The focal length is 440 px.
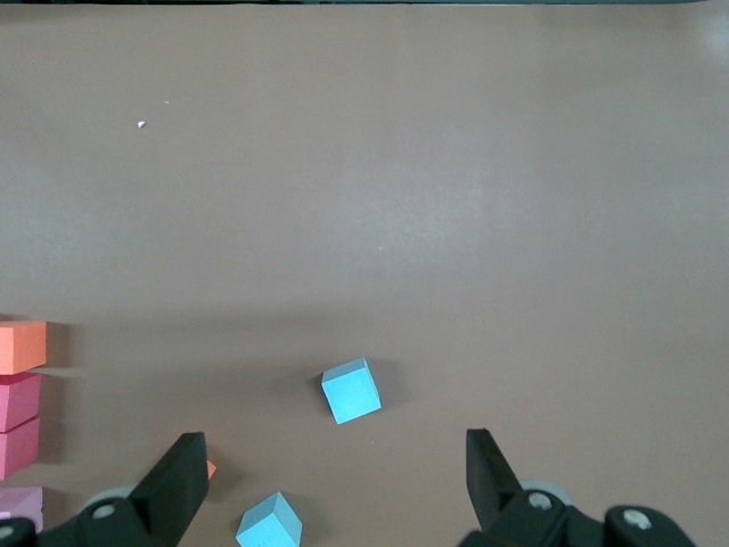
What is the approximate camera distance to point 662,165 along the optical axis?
0.628 m

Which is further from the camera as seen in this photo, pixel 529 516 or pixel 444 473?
pixel 444 473

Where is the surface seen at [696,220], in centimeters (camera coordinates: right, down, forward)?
(47.8, -8.0, 63.4)

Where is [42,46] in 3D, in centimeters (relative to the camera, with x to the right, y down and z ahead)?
(-43.7, -30.8, 58.9)

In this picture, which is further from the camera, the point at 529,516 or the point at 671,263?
the point at 671,263

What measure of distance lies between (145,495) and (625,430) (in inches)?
27.91

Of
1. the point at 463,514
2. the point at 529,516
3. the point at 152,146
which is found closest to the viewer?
the point at 529,516

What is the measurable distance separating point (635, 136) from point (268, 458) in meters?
0.697

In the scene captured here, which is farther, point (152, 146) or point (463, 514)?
point (463, 514)

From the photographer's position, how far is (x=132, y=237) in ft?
1.982

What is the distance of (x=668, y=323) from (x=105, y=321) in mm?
804

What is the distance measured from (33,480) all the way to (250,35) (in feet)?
2.257

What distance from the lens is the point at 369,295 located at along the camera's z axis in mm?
620

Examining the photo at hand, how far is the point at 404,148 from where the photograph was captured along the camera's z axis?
0.614 m

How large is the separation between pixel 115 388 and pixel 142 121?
0.371m

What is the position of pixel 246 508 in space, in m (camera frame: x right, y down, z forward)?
(-0.173, 0.334, 0.626)

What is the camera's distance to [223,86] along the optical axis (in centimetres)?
60.0

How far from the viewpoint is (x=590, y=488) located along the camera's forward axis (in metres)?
0.645

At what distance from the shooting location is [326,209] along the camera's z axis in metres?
0.613

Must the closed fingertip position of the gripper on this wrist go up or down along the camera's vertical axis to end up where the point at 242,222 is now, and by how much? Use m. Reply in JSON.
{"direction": "up", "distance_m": 0.132}

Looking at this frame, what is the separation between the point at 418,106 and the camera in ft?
2.008

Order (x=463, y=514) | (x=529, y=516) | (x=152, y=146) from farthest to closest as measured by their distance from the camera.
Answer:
(x=463, y=514), (x=152, y=146), (x=529, y=516)

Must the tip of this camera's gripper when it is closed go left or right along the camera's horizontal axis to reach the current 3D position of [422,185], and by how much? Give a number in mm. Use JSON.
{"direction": "right", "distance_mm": 87}

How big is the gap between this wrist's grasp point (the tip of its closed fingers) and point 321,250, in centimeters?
46.5

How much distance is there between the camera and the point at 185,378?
2.018ft

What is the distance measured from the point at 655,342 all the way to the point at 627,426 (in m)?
0.131

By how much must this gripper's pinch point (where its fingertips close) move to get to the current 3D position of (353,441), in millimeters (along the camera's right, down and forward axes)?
(-9, 178, 464)
